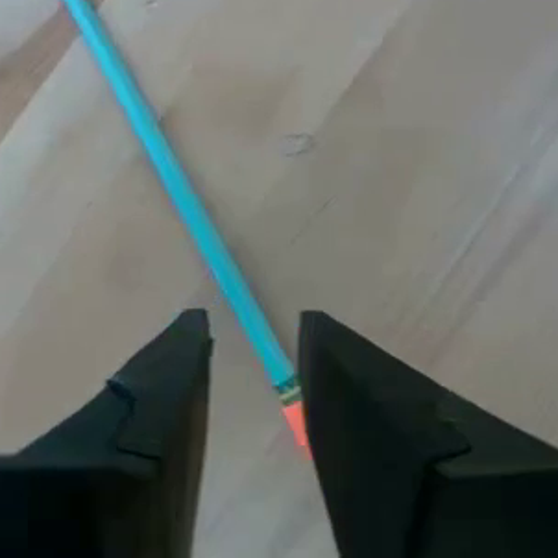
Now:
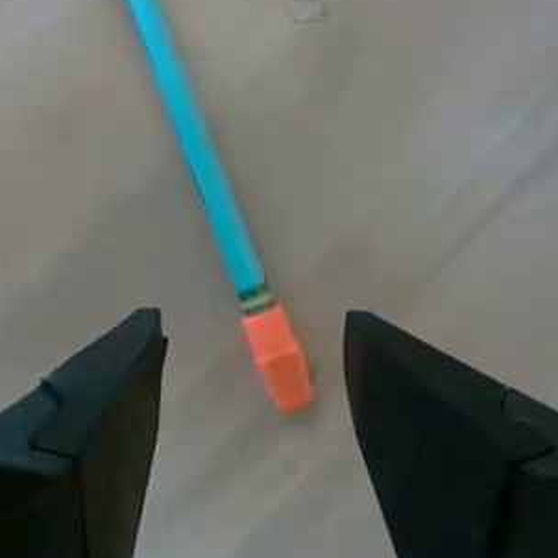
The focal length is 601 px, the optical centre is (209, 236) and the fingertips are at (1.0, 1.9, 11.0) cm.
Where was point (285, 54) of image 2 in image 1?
[285, 182]
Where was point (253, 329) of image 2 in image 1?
[292, 416]
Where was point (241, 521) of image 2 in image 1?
out of view
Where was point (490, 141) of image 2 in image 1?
[476, 220]
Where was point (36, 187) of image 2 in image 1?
[102, 322]
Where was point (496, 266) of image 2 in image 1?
[501, 328]
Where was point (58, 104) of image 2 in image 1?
[111, 254]
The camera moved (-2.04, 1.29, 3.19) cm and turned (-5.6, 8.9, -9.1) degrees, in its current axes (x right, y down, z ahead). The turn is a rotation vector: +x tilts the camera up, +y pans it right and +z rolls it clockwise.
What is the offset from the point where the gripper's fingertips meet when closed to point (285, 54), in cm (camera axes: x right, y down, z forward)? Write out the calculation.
Match in image 1: (285, 182)
Lens distortion: small
Corrected for the turn = (285, 182) rotated by (5.6, -8.9, 9.1) degrees = (204, 128)
Shift in x = 204 - 285 = -81 px
Pixels from centre = 204 - 209 = -5 px
Depth = (focal length × move right - pixels from centre × move ahead) / shift = (601 × (-2.04) - (-5) × 3.19) / (-81) = (-1226.04 - (-15.95)) / (-81) = -1210.09 / (-81) = 14.9 cm
Right of the camera = (x - centre x) × depth / focal length = (285 - 209) × 14.9 / 601 = 1.9 cm
Down from the camera = (y - centre y) × depth / focal length = (54 - 236) × 14.9 / 601 = -4.5 cm
From the fingertips = (right, down, depth) - fingertips = (1.9, -4.5, 14.9) - (1.0, 1.9, 11.0) = (0.9, -6.4, 3.9) cm
Is that point where the fingertips would close? no
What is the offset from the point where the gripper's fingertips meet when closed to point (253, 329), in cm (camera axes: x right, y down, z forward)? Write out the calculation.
Match in image 1: (292, 416)
Lens distortion: small
Corrected for the turn = (292, 416) rotated by (5.6, -8.9, 9.1) degrees = (174, 356)
Shift in x = 174 - 253 = -79 px
Pixels from centre = 174 - 209 = -35 px
Depth = (focal length × move right - pixels from centre × move ahead) / shift = (601 × (-2.04) - (-35) × 3.19) / (-79) = (-1226.04 - (-111.65)) / (-79) = -1114.39 / (-79) = 14.1 cm
Right of the camera = (x - centre x) × depth / focal length = (253 - 209) × 14.1 / 601 = 1.0 cm
Down from the camera = (y - centre y) × depth / focal length = (329 - 236) × 14.1 / 601 = 2.2 cm
From the fingertips = (right, down, depth) - fingertips = (1.0, 2.2, 14.1) - (1.0, 1.9, 11.0) = (0.0, 0.3, 3.1) cm
Is that point where the fingertips would close? no
